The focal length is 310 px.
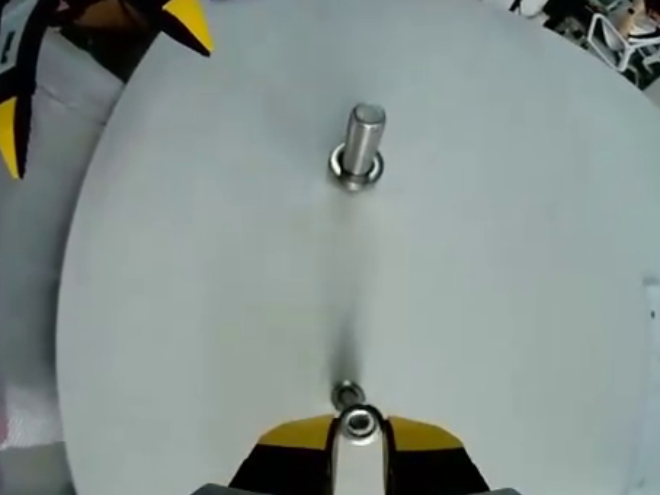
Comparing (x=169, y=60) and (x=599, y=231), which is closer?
(x=599, y=231)

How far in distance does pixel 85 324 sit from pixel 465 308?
10.93 inches

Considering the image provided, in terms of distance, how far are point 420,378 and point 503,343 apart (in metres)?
0.067

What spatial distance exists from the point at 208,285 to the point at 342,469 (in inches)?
5.70

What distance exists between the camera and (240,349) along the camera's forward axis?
0.175m

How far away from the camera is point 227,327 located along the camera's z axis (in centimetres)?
17.9

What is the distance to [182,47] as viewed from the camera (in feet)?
0.836

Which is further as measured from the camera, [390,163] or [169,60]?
[169,60]

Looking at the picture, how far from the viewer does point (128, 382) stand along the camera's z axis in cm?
16.4

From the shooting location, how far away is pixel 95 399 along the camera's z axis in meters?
0.158

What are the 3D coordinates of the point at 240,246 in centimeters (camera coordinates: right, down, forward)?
(-5.8, -0.2, 19.4)

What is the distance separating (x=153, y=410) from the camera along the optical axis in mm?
160

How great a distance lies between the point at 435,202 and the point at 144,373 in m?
0.234

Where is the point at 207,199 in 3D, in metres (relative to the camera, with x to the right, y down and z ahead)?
(-0.086, -0.035, 0.203)

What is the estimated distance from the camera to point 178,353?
172mm

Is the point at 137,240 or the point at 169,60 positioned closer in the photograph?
the point at 137,240

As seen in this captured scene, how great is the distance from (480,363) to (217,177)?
0.223 m

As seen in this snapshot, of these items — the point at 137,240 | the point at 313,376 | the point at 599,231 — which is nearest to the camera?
the point at 313,376

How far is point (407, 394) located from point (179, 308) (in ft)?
0.511

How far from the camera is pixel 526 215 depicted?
0.697 ft

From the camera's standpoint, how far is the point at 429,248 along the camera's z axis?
19.9cm

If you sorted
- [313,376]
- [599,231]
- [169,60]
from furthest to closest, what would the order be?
[169,60]
[599,231]
[313,376]

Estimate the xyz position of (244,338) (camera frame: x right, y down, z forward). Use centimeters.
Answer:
(-5.2, 5.5, 17.7)
